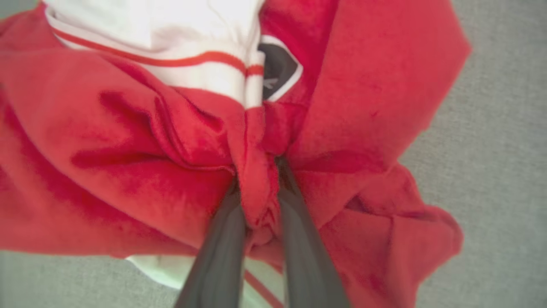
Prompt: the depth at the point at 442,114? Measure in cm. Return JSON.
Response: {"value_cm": 11.0}

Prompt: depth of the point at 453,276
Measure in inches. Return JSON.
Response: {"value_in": 4.4}

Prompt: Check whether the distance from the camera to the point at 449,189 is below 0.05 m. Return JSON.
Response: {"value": false}

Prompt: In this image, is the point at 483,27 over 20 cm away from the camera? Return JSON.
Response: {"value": false}

